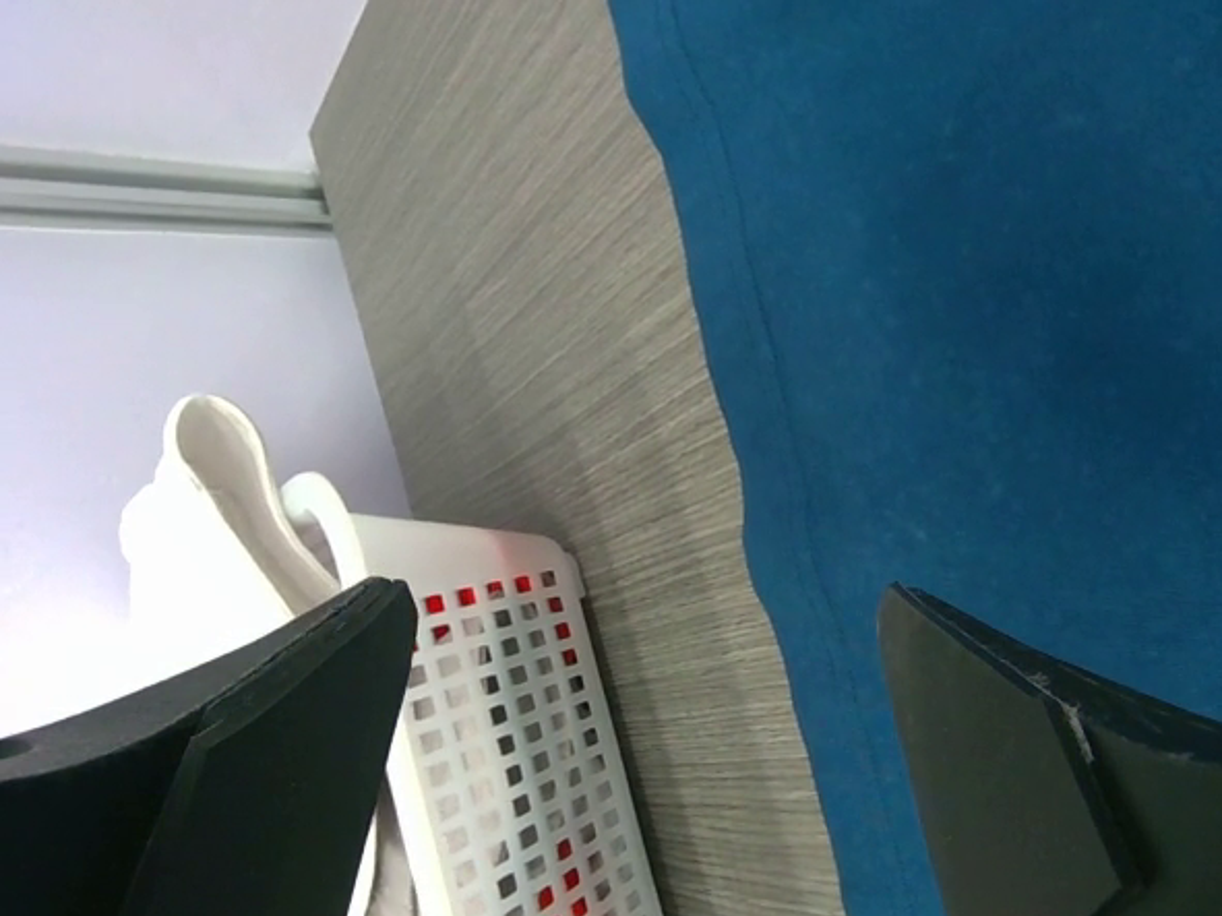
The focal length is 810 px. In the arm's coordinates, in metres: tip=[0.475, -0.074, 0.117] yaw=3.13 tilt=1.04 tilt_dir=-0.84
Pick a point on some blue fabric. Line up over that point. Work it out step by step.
Blue fabric: pixel (1003, 242)
Going straight down, the gripper lands at: (927, 525)
Offset right in the picture ≈ 0.017 m
Offset up in the picture ≈ 0.070 m
Picture right, in the arm's axes = (cos(yaw), sin(yaw)) = (cos(3.13), sin(3.13)) = (-1.000, 0.012)
Picture up, in the arm's axes = (-sin(yaw), cos(yaw)) = (-0.012, -1.000)
Move = offset right × picture right + offset up × picture up = 0.017 × (-1.000, 0.012) + 0.070 × (-0.012, -1.000) = (-0.018, -0.070) m
Target = tip + move = (0.475, -0.074) + (-0.018, -0.070) = (0.457, -0.144) m
Distance to move = √((-0.018)² + (-0.070)²) = 0.072 m
Lined up before the move (within 0.02 m)? 0.072 ≥ 0.02, so no
